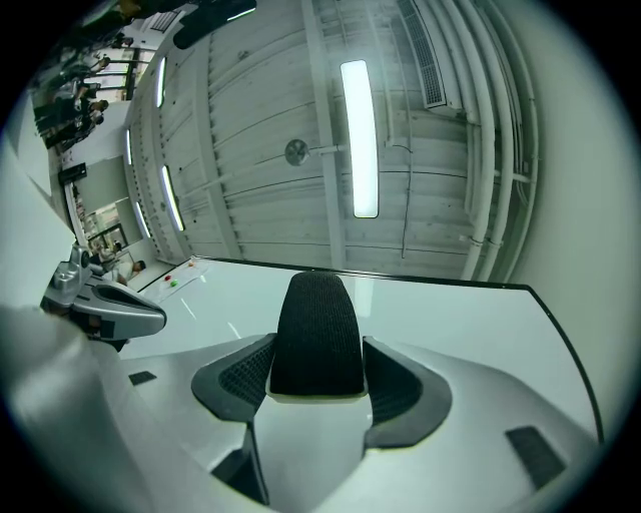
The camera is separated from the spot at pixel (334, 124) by 97.5 cm.
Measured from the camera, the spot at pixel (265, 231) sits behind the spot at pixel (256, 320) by 169.9 cm.
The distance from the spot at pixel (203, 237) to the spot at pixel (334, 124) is 299.4 cm.
